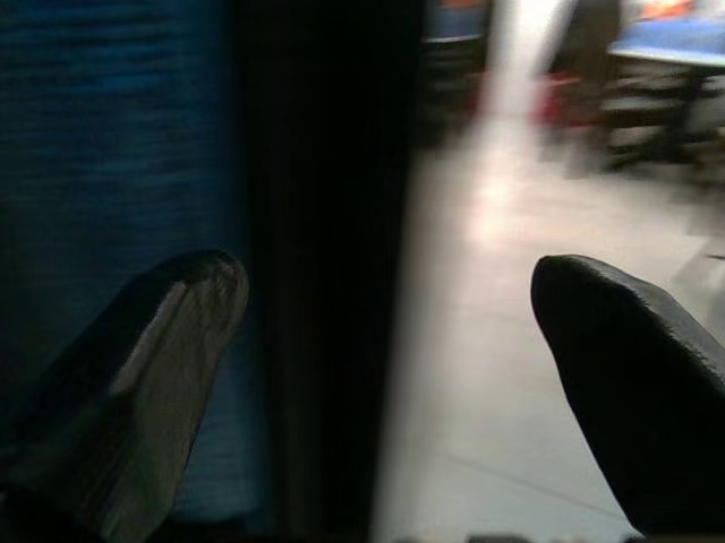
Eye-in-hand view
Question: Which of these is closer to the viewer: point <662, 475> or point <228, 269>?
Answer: point <662, 475>

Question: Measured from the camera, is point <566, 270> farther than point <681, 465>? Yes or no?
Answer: yes

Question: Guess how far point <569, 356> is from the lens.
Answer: approx. 8.8 cm

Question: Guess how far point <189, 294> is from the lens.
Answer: approx. 7.4 cm

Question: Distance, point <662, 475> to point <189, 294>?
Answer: approx. 7.5 cm

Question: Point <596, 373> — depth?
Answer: approx. 7.8 cm

